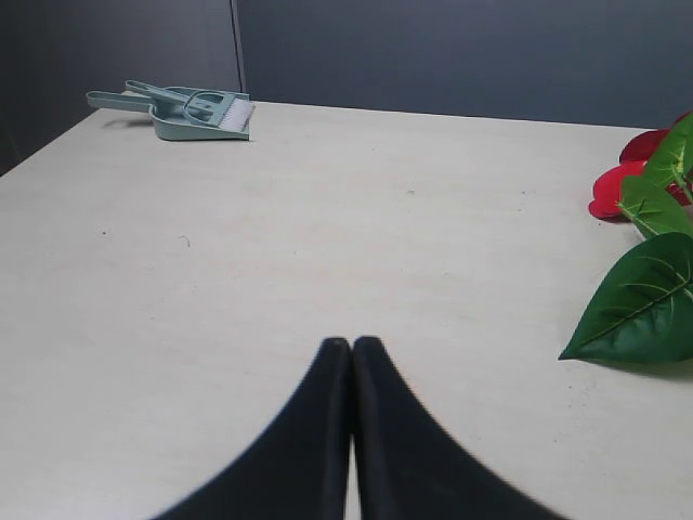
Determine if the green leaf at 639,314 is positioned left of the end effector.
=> No.
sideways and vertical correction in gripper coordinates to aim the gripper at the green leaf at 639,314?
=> 181 mm right and 91 mm down.
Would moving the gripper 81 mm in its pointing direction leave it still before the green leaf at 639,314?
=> Yes.
